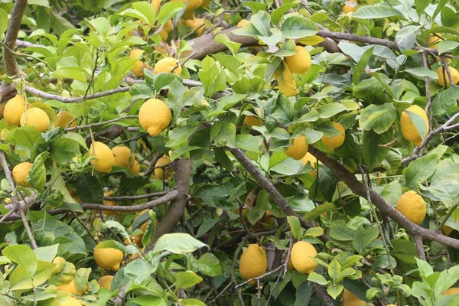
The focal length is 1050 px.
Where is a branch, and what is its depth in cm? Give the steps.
Location: (270, 189)
Opposite edges: (228, 147), (325, 241)
Size in pixels = √((325 − 228)² + (241 − 147)²) = 135 px
Actual size ≈ 32.7 cm
Distance from the camera = focal length × actual size / size in pixels = 1050 × 32.7 / 135 = 254.3 cm
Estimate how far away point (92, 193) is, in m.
2.695
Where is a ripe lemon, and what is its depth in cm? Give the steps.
Location: (410, 126)
Opposite edges: (412, 142), (414, 105)
Size in pixels = √((414 − 412)² + (142 − 105)²) = 37 px
Actual size ≈ 8.3 cm
Distance from the camera = focal length × actual size / size in pixels = 1050 × 8.3 / 37 = 235.5 cm
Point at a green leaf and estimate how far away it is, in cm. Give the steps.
Location: (177, 243)
Opposite edges: (154, 245), (206, 245)
Size in pixels = 206 − 154 = 52 px
Actual size ≈ 9.8 cm
Distance from the camera = focal length × actual size / size in pixels = 1050 × 9.8 / 52 = 197.9 cm
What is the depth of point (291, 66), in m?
2.285
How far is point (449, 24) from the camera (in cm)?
255.3
